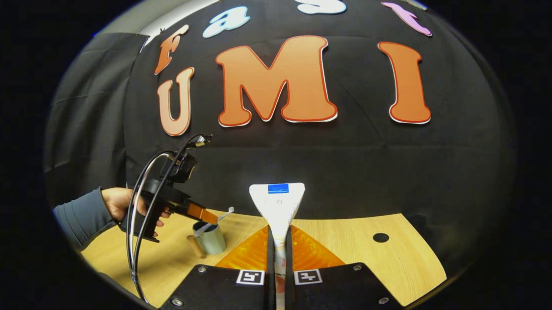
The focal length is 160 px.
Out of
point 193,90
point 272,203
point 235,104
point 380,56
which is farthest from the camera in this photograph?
point 193,90

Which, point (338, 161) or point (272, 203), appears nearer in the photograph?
point (272, 203)

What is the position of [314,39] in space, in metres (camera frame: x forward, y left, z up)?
(0.333, -0.107, 0.376)

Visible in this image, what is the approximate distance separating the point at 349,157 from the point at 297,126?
17.2 centimetres

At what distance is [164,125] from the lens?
0.611 metres

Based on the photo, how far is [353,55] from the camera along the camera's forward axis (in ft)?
1.031

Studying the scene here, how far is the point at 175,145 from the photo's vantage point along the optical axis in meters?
0.605

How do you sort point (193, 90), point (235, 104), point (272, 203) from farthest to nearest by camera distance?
point (193, 90) → point (235, 104) → point (272, 203)

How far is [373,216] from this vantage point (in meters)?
0.449

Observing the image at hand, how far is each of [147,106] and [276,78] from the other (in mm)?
751

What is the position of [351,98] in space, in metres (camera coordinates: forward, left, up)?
(0.356, -0.192, 0.166)

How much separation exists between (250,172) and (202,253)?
0.327 m

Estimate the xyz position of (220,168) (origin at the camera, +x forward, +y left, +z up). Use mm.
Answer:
(550, 200, -55)

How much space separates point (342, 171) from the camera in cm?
42.6

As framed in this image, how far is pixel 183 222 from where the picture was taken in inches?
20.32

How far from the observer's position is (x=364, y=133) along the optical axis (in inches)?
14.70

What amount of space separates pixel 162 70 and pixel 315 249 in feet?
3.181

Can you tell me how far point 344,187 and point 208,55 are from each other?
0.708 metres

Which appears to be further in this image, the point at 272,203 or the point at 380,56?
the point at 380,56

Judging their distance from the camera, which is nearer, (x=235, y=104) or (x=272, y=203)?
(x=272, y=203)

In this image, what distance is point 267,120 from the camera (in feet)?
1.457

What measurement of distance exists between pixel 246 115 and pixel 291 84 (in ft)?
0.551

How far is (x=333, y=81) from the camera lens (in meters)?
0.356
